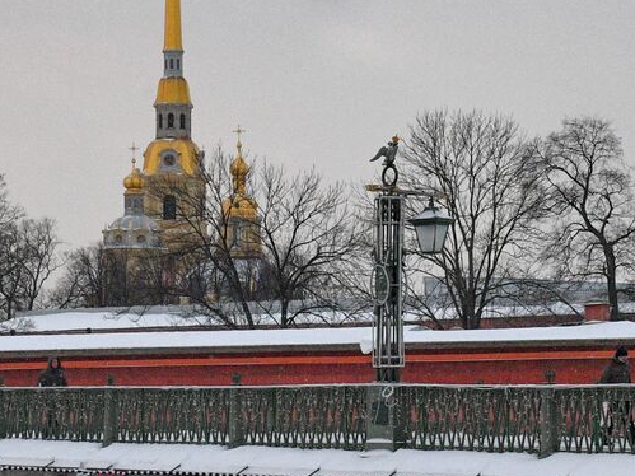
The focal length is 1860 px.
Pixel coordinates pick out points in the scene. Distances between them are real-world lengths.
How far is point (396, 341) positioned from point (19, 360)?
20282mm

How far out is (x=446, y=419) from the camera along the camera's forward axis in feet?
62.4

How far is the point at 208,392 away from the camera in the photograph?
21.8 metres

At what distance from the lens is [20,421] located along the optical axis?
24.4 m

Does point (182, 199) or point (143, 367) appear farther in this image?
point (182, 199)

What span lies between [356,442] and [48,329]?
45.4 metres

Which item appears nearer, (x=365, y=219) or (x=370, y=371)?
(x=370, y=371)

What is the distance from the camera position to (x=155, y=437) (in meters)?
22.4

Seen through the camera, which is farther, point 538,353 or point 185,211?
point 185,211

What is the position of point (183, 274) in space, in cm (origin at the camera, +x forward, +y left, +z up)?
(7785, 555, -152)

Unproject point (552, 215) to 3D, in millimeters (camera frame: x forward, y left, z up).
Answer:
(59814, -7590, 722)

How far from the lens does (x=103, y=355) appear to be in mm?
37053

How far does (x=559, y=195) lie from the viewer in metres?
58.9

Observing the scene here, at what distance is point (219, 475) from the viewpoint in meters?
20.7

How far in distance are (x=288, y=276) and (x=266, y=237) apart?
177 cm

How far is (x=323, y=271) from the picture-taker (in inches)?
2590

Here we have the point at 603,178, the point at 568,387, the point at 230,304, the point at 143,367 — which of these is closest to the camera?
the point at 568,387

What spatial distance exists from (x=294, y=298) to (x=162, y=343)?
27.6 metres

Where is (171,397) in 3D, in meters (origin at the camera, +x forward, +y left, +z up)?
(22.29, 1.75, -1.91)

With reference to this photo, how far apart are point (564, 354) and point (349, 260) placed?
32.6m

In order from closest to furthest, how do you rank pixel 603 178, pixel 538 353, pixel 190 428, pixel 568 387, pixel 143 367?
pixel 568 387, pixel 190 428, pixel 538 353, pixel 143 367, pixel 603 178

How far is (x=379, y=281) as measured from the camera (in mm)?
19232

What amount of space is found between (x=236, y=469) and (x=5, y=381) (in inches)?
734
